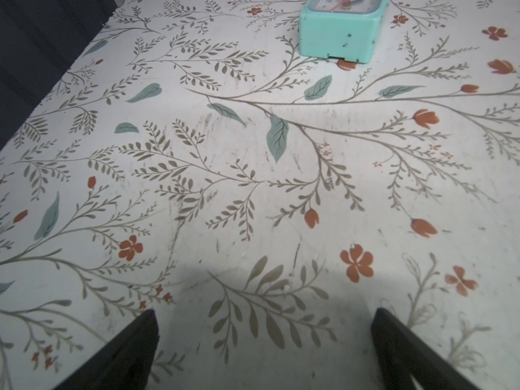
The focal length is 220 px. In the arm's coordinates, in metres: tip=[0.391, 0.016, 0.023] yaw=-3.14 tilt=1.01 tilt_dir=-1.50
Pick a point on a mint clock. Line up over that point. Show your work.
Mint clock: pixel (340, 30)
Spot straight below the gripper: (266, 320)
Error right in the image ≈ 0.060 m
Error up in the image ≈ 0.176 m
Image right, in the arm's axes = (cos(yaw), sin(yaw)) = (cos(-3.14), sin(-3.14)) = (-1.000, -0.002)
Image up, in the arm's axes = (-sin(yaw), cos(yaw)) = (0.002, -1.000)
Move = error right × image right + error up × image up = 0.060 × (-1.000, -0.002) + 0.176 × (0.002, -1.000) = (-0.060, -0.176) m
Goal = tip + move = (0.391, 0.016) + (-0.060, -0.176) = (0.331, -0.160) m
Length of the move = √((-0.060)² + (-0.176)²) = 0.186 m
Lined up before moving (within 0.02 m)? 0.186 ≥ 0.02, so no
